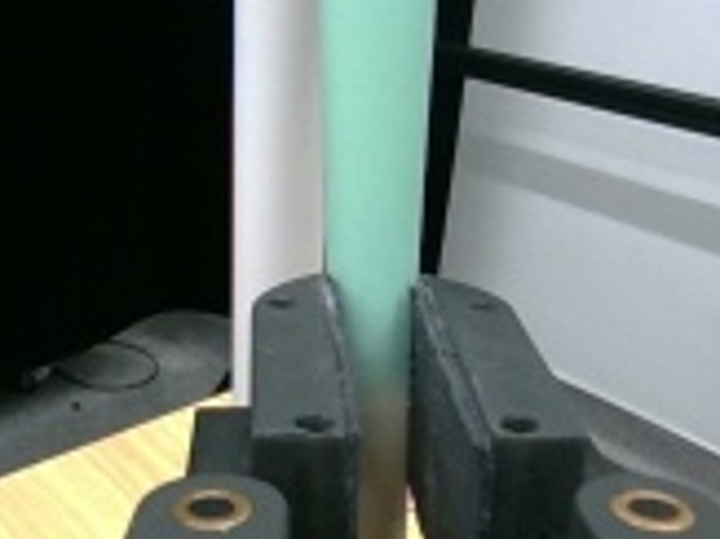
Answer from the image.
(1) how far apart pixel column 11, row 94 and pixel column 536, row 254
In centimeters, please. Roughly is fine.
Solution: approx. 97 centimeters
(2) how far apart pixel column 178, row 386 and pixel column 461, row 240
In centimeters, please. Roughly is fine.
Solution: approx. 63 centimeters
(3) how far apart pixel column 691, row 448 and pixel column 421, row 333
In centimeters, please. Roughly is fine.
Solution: approx. 169 centimeters
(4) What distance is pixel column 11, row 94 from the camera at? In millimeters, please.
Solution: approx. 1531 millimeters
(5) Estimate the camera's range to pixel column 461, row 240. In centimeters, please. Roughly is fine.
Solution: approx. 193 centimeters
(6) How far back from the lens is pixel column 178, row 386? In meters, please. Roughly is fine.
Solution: approx. 1.88 meters
